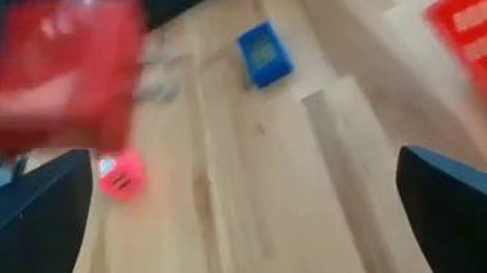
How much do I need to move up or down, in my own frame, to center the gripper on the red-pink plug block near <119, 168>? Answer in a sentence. The gripper-frame vertical offset from the gripper line to the red-pink plug block near <119, 168> comes out to 5.8 inches down.
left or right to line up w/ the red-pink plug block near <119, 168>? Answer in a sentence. The red-pink plug block near <119, 168> is positioned to the gripper's left.
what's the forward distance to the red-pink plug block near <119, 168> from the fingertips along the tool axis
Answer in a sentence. Along the tool axis, the red-pink plug block near <119, 168> sits beyond the tool tip by 9.6 inches.
